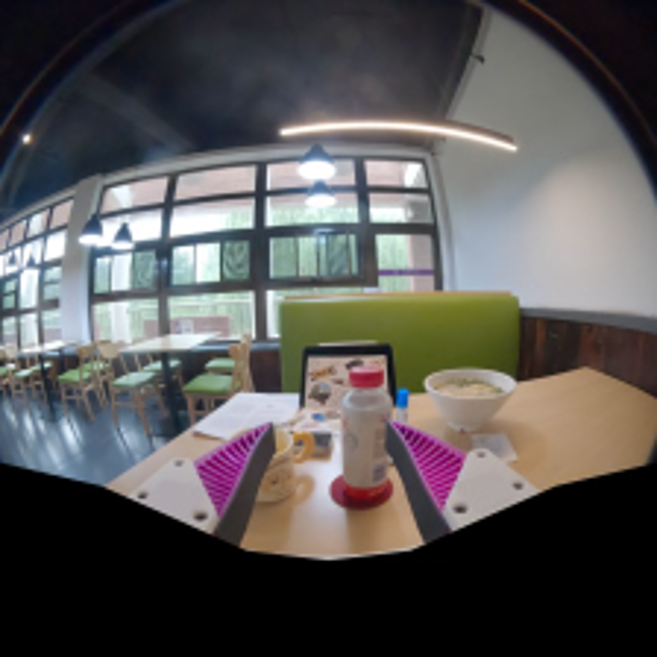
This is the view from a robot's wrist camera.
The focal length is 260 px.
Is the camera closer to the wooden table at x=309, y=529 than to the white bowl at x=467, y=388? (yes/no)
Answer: yes
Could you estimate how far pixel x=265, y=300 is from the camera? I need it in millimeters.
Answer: 2899
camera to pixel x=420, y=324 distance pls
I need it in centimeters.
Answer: 111.7
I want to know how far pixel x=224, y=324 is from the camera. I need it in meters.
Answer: 2.899
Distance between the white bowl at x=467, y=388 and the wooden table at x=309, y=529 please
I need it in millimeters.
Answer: 410
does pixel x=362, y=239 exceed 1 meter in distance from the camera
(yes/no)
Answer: yes
